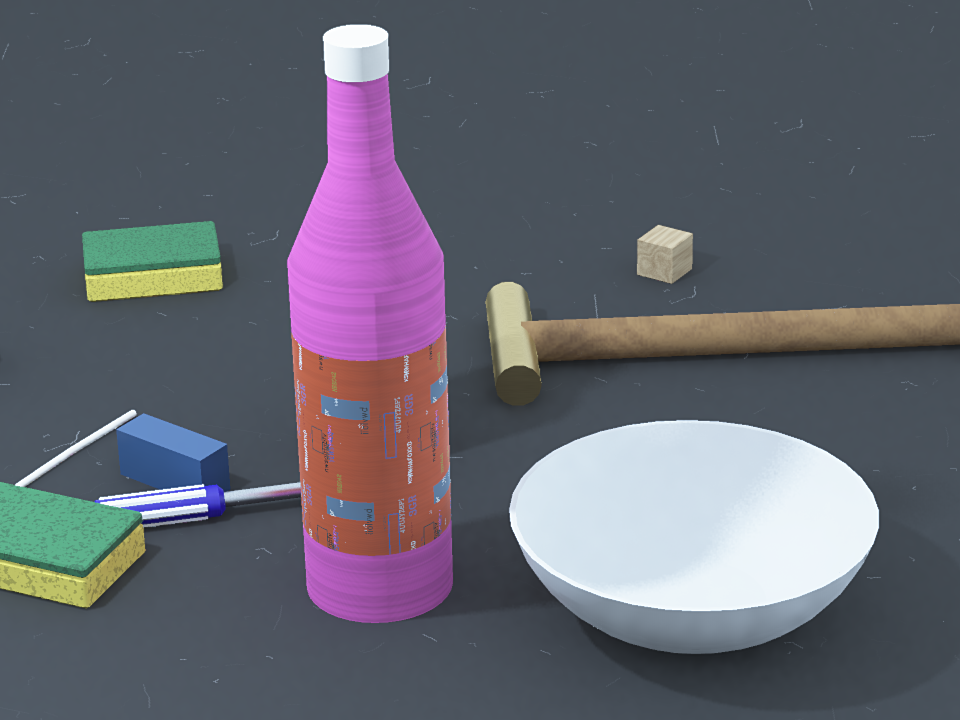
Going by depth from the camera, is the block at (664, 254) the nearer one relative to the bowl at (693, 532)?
No
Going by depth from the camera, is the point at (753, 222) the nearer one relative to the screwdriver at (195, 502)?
No
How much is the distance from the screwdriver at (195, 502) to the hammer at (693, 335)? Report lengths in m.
Approximately 0.33 meters
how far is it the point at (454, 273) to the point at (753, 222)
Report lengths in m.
Approximately 0.21 meters
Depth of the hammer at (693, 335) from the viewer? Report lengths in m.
Approximately 1.56 meters
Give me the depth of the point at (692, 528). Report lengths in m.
Approximately 1.38 meters
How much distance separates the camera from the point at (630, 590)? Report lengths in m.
Approximately 1.34 meters
